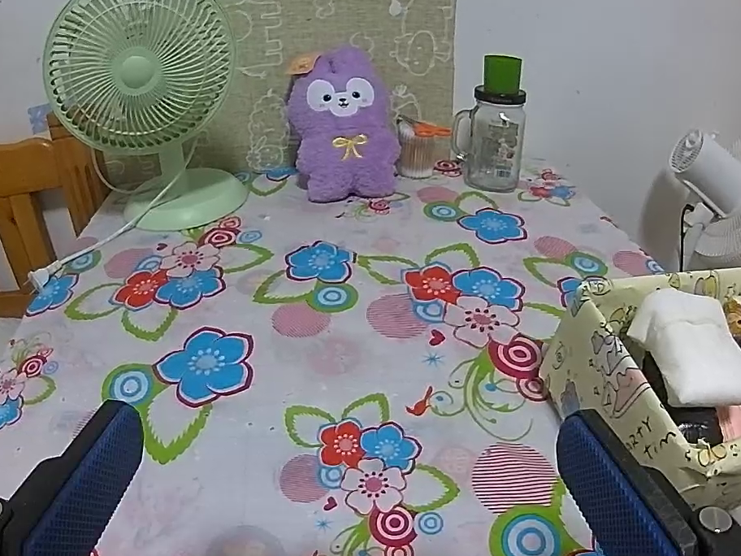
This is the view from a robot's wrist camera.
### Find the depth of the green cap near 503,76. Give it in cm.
Approx. 61.0 cm.

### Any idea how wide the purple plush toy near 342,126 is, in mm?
Approx. 137 mm.

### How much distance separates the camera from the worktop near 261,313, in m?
Approx. 0.458 m.

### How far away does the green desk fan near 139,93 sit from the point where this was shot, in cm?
Approx. 47.5 cm.

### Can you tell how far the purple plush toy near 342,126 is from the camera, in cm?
Approx. 63.7 cm.

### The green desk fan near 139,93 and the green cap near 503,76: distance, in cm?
Approx. 45.3 cm.

